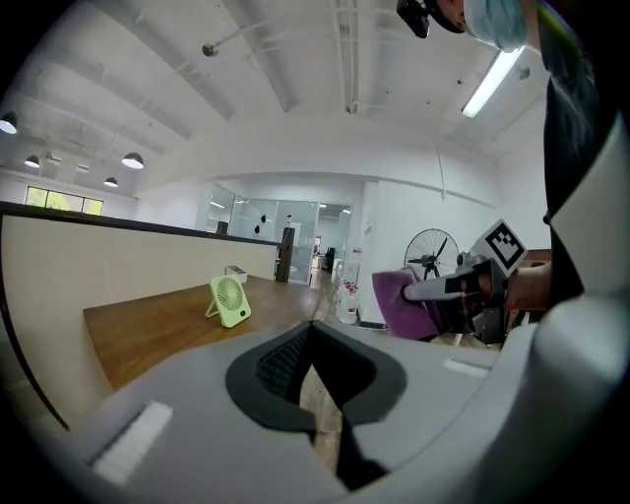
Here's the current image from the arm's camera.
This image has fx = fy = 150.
What's the range from the camera to the spot at (395, 216) in centimetres?
approx. 197cm
Find the distance between the spot at (293, 334) and the spot at (258, 245). Measure in centimetres.
approx. 125cm
The spot at (293, 334) is how far from the camera in centimetres?
approx. 8cm
Of the spot at (198, 158) and the spot at (305, 122), which has the smaller depth?
the spot at (305, 122)
How far back from the lens is the spot at (375, 267) in centimetres?
approx. 201cm
